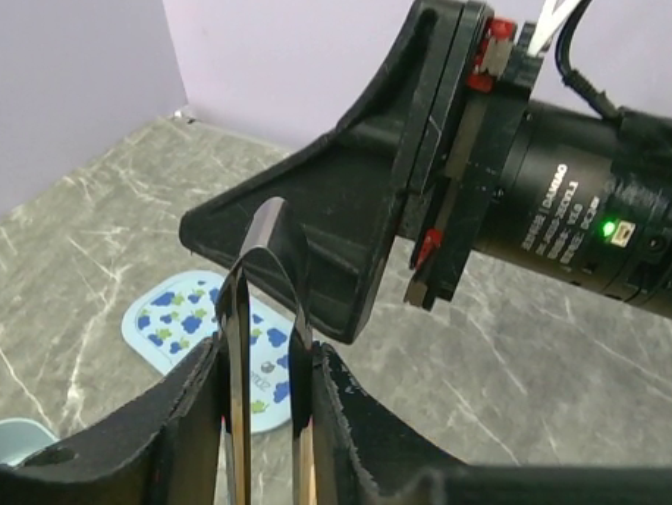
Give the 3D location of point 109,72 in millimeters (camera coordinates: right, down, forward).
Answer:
(-274, -217, 686)

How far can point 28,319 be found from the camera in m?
0.49

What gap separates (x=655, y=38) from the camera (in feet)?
1.52

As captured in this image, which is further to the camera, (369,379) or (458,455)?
(369,379)

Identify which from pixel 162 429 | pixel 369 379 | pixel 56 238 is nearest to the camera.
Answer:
pixel 162 429

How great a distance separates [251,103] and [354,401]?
2.253 feet

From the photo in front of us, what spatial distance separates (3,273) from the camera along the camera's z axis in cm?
54.2

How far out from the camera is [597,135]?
7.42 inches

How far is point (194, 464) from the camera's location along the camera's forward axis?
0.09 m

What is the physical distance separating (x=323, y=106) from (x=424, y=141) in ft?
1.78

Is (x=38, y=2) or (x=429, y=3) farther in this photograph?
(x=38, y=2)

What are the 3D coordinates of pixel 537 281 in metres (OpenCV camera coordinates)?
(0.172, 0.025, 0.503)

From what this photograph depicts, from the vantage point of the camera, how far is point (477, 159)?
18.0cm

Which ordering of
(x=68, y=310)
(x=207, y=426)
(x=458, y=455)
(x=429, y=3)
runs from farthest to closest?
(x=68, y=310)
(x=458, y=455)
(x=429, y=3)
(x=207, y=426)

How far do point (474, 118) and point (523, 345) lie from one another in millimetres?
313

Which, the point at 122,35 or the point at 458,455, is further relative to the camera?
the point at 122,35

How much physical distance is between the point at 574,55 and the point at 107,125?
1.724ft

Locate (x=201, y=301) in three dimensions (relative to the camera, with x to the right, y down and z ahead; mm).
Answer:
(-116, 43, 488)

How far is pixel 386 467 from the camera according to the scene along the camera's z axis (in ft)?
0.24

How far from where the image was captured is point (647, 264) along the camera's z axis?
0.611 feet

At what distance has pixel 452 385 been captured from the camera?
426 mm

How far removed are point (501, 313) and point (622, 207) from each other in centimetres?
30.5

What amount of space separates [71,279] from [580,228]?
47.9 cm
